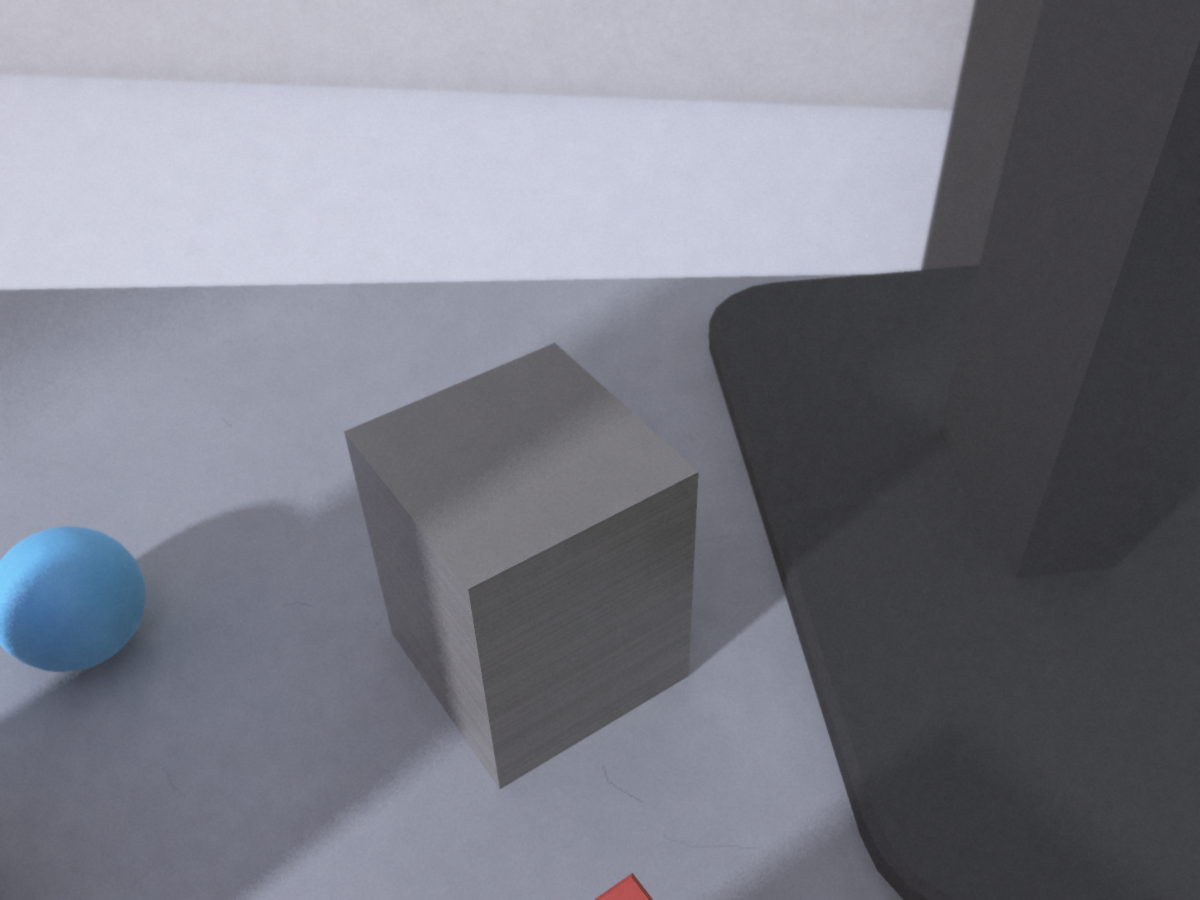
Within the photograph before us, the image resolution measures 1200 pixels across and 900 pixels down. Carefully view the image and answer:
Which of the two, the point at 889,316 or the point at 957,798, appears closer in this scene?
the point at 957,798

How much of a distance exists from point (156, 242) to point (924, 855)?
7.410ft

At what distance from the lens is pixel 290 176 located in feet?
7.867

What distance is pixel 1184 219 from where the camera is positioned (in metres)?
0.206

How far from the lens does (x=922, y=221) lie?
2.198 metres

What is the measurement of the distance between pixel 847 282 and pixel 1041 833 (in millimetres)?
198

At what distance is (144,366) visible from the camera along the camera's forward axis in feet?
1.182

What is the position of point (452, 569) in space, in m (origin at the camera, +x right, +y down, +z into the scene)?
(-0.027, 0.022, 0.202)

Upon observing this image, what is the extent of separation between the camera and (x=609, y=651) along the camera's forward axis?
23.8 cm

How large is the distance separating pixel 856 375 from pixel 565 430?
0.133m

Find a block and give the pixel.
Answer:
(530, 554)

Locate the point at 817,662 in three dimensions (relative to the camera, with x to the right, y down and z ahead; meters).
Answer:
(0.050, 0.049, 0.256)

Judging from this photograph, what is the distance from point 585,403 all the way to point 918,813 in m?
0.109

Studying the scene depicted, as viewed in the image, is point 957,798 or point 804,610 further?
point 804,610

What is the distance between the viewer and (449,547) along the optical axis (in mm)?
206

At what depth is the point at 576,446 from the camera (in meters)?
0.226

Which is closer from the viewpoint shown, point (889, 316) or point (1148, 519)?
point (1148, 519)

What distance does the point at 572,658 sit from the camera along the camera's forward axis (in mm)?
231
